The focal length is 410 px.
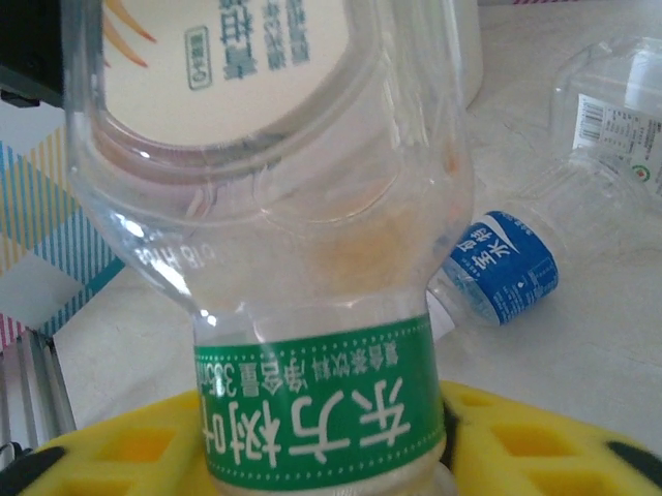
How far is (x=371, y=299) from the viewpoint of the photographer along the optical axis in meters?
0.063

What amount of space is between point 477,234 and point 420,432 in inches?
8.26

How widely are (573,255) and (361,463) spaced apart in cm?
28.3

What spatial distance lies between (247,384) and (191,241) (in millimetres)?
25

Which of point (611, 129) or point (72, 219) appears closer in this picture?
point (611, 129)

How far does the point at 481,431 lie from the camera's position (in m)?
0.066

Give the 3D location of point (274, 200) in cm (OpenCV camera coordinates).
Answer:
(-0.8, -0.8, 6.6)

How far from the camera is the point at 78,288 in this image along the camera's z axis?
0.583 metres

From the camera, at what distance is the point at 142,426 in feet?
0.230

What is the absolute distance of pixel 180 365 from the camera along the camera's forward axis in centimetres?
38.6

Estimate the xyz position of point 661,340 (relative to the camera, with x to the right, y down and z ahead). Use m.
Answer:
(0.192, 0.052, 0.230)

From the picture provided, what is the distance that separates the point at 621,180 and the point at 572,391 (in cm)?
15.2

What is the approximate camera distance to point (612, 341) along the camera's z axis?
24.1 cm

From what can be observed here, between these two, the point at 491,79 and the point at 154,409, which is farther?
the point at 491,79

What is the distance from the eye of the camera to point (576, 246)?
0.939ft

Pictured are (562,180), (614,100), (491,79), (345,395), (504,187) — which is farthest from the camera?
(491,79)

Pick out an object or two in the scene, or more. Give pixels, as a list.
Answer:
- clear green-banded bottle (310,413)

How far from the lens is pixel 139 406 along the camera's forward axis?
1.240 ft
